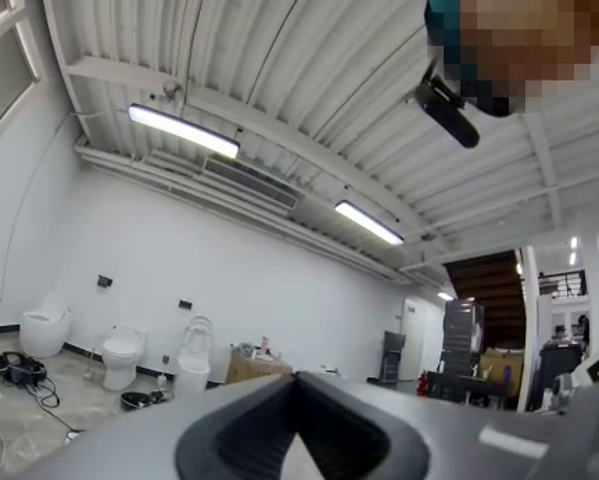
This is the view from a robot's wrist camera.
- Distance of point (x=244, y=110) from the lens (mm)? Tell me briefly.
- From where the picture was taken, point (x=244, y=110) is about 1739 mm away.
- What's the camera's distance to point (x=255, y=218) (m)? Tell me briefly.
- The camera sees point (x=255, y=218) at a depth of 2.901 m.
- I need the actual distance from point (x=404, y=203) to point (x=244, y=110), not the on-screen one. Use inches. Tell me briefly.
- Going straight from point (x=404, y=203) to point (x=244, y=110) covers 83.2 in.
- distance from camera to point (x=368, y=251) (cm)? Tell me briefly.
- In this image, the depth of point (x=368, y=251) is roughly 402.9 cm.
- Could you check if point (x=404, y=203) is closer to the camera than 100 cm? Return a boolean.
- False
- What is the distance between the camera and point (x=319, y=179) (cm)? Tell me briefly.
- The z-distance from the camera to point (x=319, y=179) is 257.9 cm.
